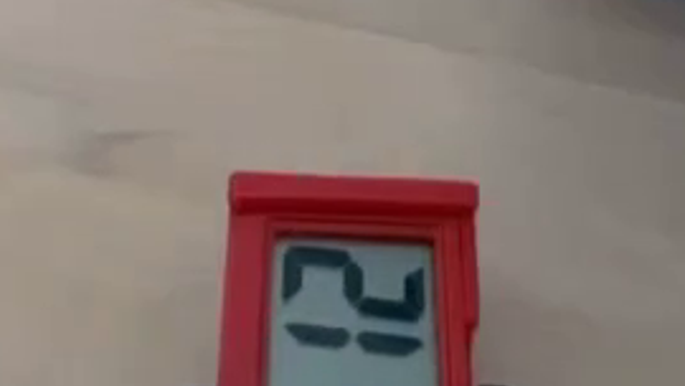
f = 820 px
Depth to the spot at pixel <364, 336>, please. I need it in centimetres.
About 10.6 cm from the camera.
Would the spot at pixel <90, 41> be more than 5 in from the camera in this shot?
yes
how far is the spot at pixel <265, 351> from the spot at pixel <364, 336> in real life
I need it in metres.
About 0.013 m, straight-line.
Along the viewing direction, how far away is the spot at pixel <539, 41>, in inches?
The camera is 6.9 in from the spot at pixel <539, 41>.
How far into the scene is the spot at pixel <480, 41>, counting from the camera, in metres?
0.174 m, roughly.
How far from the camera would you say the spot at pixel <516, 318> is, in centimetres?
Somewhere near 13.8 cm.
